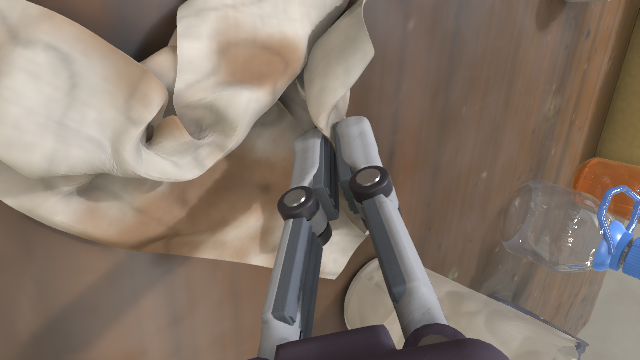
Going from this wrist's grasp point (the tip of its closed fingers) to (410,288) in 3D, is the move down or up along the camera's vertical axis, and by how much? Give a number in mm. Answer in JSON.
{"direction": "down", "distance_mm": 27}

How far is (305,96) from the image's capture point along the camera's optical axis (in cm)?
12.9

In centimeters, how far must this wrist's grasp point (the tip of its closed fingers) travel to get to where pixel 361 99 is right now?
6.5

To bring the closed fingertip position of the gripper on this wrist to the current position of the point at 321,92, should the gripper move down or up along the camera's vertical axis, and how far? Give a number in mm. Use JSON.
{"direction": "up", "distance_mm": 24}

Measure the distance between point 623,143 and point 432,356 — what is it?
496 mm

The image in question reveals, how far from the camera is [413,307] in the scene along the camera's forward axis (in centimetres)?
7.4

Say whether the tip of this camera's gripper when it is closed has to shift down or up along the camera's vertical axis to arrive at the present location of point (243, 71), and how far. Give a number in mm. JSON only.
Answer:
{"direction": "up", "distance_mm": 28}

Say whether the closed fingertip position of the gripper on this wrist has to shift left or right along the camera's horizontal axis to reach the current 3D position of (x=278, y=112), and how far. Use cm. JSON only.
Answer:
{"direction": "left", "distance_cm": 2.3}

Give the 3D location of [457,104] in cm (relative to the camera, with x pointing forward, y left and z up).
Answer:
(23.6, -8.7, 4.8)

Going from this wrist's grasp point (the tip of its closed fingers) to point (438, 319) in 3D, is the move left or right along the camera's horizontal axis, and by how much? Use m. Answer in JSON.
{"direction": "right", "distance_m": 0.017}

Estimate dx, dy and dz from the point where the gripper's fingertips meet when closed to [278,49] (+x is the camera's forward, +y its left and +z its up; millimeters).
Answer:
(-11, 19, 36)

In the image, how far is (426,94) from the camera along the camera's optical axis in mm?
213

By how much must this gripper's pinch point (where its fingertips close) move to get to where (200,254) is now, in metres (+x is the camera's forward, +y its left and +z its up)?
(0.023, 0.054, -0.036)

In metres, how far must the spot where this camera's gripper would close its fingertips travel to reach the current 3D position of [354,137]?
0.012

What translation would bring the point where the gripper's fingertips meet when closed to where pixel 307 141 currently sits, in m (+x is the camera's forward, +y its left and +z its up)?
(0.001, 0.010, 0.008)

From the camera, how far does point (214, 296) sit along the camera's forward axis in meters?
0.164

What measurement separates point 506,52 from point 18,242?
27.9 centimetres

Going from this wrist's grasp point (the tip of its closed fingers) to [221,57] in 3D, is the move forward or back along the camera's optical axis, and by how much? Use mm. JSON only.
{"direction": "back", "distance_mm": 18}

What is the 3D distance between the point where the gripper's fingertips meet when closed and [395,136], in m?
0.088

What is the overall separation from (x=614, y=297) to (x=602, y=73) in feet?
6.547
